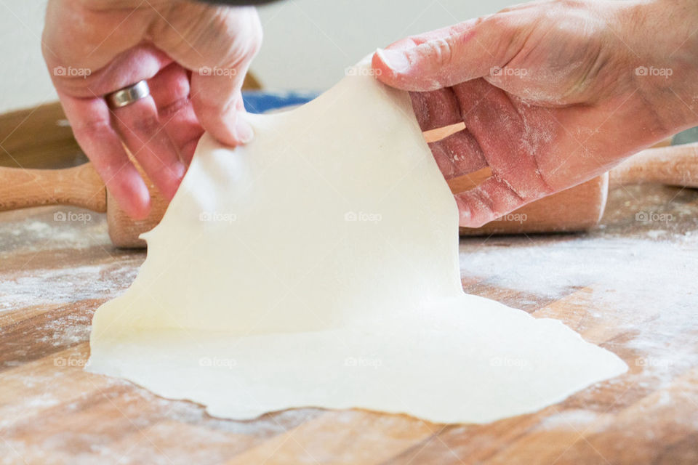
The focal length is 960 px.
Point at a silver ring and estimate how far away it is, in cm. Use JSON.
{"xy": [128, 94], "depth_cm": 46.8}
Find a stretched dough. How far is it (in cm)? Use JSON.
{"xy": [329, 283], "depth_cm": 43.4}
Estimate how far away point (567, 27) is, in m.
0.46
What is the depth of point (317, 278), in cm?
43.5
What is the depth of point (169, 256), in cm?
44.1
